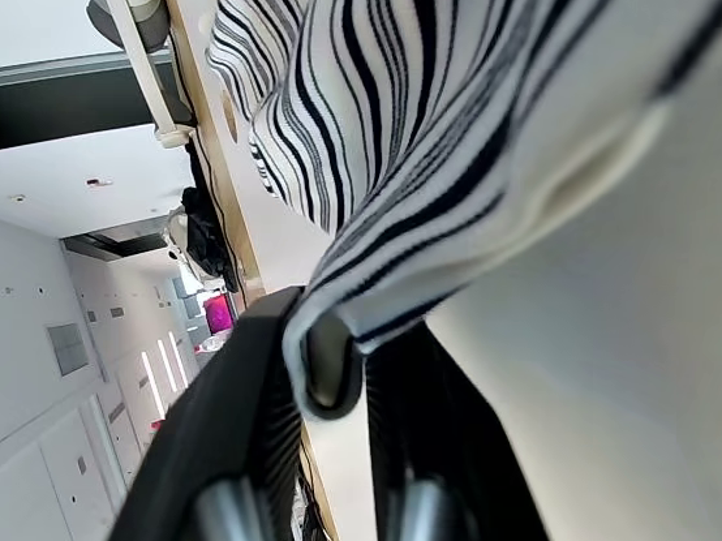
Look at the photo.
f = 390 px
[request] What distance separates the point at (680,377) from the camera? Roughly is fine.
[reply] 6 centimetres
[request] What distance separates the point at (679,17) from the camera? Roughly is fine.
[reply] 5 centimetres
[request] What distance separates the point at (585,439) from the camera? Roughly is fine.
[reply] 7 centimetres
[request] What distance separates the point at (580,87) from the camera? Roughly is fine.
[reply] 6 centimetres
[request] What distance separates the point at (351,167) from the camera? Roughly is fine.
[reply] 11 centimetres
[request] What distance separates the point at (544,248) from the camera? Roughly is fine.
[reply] 7 centimetres
